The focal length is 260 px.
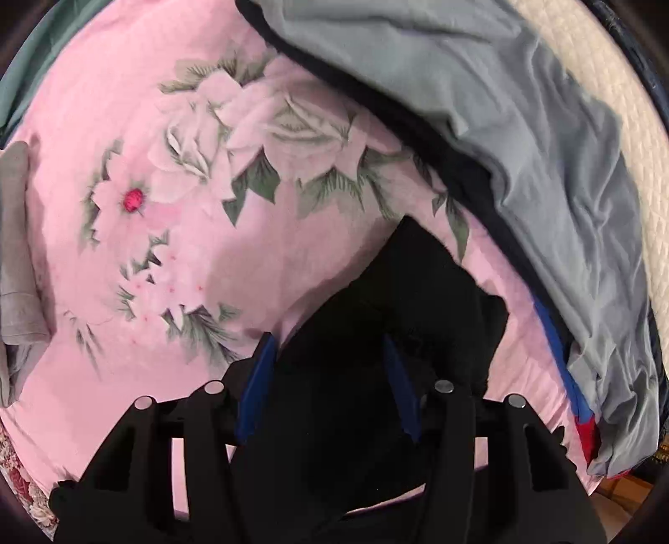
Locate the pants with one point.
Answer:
(402, 301)

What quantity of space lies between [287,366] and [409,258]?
7.9 centimetres

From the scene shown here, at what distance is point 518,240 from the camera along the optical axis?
0.419 ft

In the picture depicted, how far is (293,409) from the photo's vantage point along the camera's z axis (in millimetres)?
114

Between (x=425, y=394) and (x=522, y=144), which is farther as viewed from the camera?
(x=522, y=144)

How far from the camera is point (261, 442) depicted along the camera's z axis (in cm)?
10.9

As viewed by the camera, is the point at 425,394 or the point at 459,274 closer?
the point at 425,394

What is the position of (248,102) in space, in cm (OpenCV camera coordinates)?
(-5.1, -10.6, 12.8)

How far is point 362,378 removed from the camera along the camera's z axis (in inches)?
4.62

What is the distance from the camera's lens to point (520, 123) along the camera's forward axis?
0.12 metres

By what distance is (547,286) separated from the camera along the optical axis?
12.8 cm

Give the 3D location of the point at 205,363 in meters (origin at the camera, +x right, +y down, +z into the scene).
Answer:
(-0.071, 0.050, 0.127)

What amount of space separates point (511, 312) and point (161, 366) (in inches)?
8.88

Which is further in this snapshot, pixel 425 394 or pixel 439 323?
pixel 439 323

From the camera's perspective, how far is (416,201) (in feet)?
0.45

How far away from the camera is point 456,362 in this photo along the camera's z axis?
0.351ft

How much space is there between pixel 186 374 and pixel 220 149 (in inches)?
5.23

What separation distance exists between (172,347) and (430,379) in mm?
135
